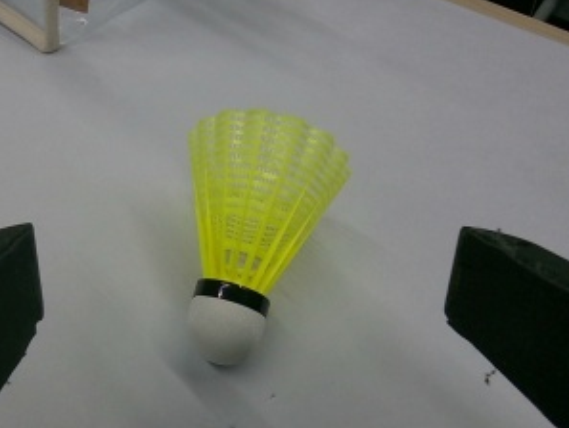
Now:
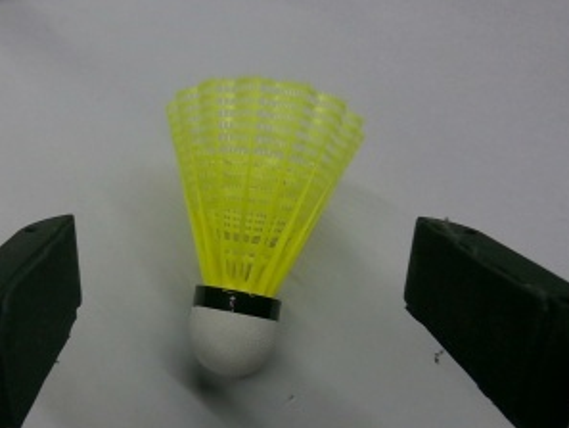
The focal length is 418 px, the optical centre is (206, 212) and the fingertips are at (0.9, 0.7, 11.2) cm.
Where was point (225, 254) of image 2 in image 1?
[224, 252]
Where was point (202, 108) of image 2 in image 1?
[217, 133]
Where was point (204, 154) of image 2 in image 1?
[215, 169]
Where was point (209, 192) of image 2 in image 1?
[216, 201]
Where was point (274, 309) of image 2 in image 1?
[264, 307]
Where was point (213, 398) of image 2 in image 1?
[199, 386]
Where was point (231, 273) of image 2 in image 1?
[228, 269]
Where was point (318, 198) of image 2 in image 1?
[308, 215]
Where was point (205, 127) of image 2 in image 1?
[218, 148]
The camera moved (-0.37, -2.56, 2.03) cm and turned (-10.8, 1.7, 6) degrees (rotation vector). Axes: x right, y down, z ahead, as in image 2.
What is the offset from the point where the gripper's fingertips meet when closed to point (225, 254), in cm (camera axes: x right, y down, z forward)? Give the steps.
Match in image 1: (224, 252)
Lens distortion: small
Without the rotation = (224, 252) rotated by (10.8, -1.7, -6) degrees = (212, 172)
Parallax in y = 172 − 254 = -82 px
Pixels from centre = 172 − 212 = -40 px
Depth = (focal length × move down − pixels from centre × move ahead) ÷ parallax = (418 × (-2.56) − (-40) × 2.03) ÷ (-82) = (-1070.08 − (-81.2)) ÷ (-82) = -988.88 ÷ (-82) = 12.1 cm
Right of the camera = (x − centre x) × depth ÷ focal length = (225 − 206) × 12.1 ÷ 418 = 0.6 cm
Down from the camera = (y − centre y) × depth ÷ focal length = (254 − 212) × 12.1 ÷ 418 = 1.2 cm
Offset = (right, down, depth) − fingertips = (0.6, 1.2, 12.1) − (0.9, 0.7, 11.2) = (-0.3, 0.5, 0.9) cm
Between the fingers? maybe
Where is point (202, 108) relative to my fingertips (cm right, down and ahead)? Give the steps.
Match in image 1: (217, 133)
Lens distortion: small
Without the rotation = (217, 133) rotated by (10.8, -1.7, -6) degrees = (192, 47)
Parallax in y = 47 − 108 = -61 px
Pixels from centre = 47 − 212 = -165 px
Depth = (focal length × move down − pixels from centre × move ahead) ÷ parallax = (418 × (-2.56) − (-165) × 2.03) ÷ (-61) = (-1070.08 − (-334.95)) ÷ (-61) = -735.13 ÷ (-61) = 12.1 cm
Right of the camera = (x − centre x) × depth ÷ focal length = (202 − 206) × 12.1 ÷ 418 = -0.1 cm
Down from the camera = (y − centre y) × depth ÷ focal length = (108 − 212) × 12.1 ÷ 418 = -3.0 cm
Offset = (right, down, depth) − fingertips = (-0.1, -3.0, 12.1) − (0.9, 0.7, 11.2) = (-1.0, -3.7, 0.9) cm
Between the fingers? no
